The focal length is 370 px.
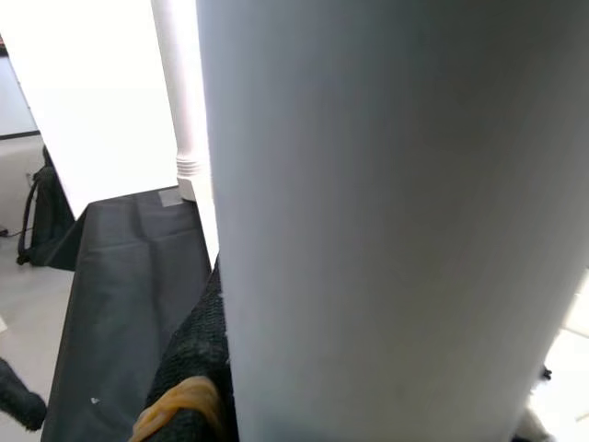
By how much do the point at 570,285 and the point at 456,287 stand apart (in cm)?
2.0

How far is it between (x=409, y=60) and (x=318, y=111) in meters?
0.011

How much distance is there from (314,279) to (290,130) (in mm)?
21

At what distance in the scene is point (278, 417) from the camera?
63mm

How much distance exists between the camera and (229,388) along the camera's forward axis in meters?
0.067

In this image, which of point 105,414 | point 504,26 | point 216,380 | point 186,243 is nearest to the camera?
point 504,26

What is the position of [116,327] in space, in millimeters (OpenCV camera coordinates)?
(-150, 91, 306)

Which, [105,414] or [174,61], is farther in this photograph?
[174,61]

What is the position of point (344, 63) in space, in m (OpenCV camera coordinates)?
(0.005, -0.018, 0.042)

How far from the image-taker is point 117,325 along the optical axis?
30.8 centimetres

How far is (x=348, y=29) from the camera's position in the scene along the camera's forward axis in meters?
0.040

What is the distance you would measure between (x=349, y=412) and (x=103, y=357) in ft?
0.918

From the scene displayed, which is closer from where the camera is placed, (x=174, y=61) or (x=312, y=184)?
(x=312, y=184)

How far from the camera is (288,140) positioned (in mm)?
46

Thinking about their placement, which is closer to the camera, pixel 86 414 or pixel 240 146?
pixel 240 146

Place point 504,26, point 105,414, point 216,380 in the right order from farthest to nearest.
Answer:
point 105,414
point 216,380
point 504,26

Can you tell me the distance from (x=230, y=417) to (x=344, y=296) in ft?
0.112

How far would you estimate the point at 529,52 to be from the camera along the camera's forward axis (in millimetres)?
40

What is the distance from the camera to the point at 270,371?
60mm

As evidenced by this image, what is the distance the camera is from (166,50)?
446 mm

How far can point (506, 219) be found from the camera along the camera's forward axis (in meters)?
0.047

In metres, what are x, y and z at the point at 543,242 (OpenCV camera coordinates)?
(0.033, 0.003, 0.049)
